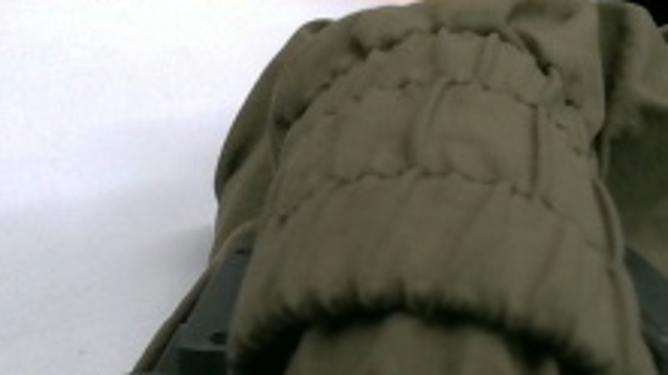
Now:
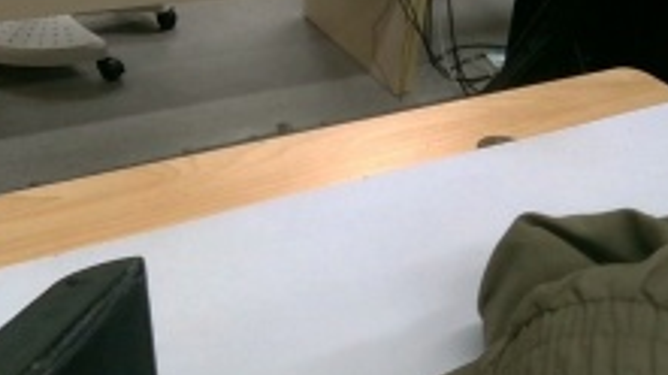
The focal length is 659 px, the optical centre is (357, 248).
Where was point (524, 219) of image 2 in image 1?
[310, 26]
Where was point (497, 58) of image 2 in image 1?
out of view
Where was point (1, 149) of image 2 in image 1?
out of view
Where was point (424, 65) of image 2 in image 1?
out of view
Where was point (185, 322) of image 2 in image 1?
out of view
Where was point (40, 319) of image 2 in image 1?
on the gripper
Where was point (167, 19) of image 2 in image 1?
out of view
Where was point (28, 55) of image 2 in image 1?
out of view
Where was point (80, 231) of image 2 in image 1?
out of view
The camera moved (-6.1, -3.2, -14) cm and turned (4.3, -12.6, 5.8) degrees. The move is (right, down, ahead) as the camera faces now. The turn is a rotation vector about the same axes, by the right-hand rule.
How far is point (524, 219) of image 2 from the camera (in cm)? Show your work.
Match in image 1: (310, 26)
Lens distortion: small
Corrected for the turn = (310, 26) rotated by (-4.3, 12.6, -5.8) degrees = (435, 77)
Disparity in y = 77 - 219 = -142 px
Pixels from centre = 77 - 248 = -171 px
Depth = (focal length × move down - pixels from centre × move ahead) / disparity = (659 × (-3.2) - (-171) × (-14)) / (-142) = (-2108.8 - 2394) / (-142) = -4502.8 / (-142) = 31.7 cm
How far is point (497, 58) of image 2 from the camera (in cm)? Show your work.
Match in image 1: out of view, so can't triangulate
Depth ≈ 198.9 cm
